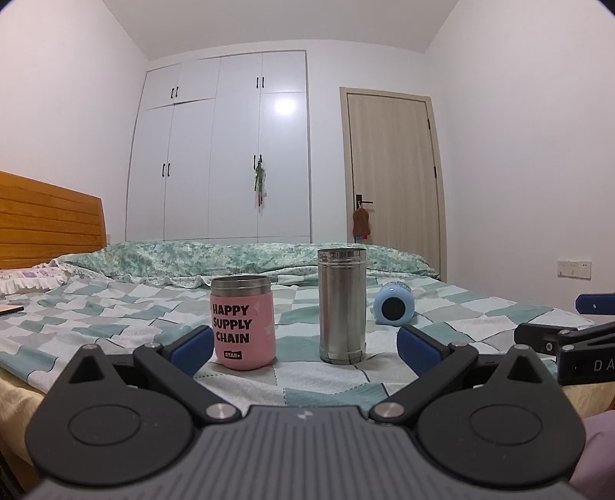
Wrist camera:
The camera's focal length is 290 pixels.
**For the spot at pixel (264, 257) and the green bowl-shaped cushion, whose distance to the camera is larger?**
Not in view

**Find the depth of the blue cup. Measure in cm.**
51.9 cm

